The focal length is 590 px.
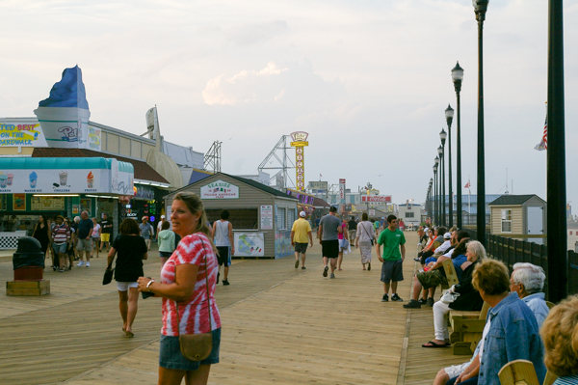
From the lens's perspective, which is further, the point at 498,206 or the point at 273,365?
the point at 498,206

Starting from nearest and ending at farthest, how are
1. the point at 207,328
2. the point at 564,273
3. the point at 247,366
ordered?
1. the point at 207,328
2. the point at 564,273
3. the point at 247,366

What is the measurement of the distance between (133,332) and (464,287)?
455 centimetres

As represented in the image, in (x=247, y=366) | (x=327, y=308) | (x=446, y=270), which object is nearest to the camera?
(x=247, y=366)

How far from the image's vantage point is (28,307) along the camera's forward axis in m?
11.0

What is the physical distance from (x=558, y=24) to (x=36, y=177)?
2710 centimetres

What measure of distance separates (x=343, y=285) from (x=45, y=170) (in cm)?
1971

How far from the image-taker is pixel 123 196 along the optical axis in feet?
103

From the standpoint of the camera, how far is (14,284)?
12.5 metres

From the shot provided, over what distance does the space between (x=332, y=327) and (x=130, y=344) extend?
2.93 metres

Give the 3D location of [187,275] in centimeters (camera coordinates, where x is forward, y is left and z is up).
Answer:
(339, 58, -47)

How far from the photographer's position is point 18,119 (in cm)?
3180

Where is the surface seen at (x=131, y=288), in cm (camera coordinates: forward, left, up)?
(816, 217, -131)

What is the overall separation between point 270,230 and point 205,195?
291 cm

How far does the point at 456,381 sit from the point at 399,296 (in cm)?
777

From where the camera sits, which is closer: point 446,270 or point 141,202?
point 446,270

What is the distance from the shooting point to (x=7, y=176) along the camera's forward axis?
28.4m

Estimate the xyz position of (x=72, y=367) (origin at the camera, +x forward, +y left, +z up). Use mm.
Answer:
(6512, 2377, -1917)

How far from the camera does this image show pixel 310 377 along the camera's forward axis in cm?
608

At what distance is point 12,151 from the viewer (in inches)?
1230

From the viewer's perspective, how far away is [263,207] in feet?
74.5

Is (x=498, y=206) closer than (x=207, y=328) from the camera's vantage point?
No

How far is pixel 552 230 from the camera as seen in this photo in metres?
5.56
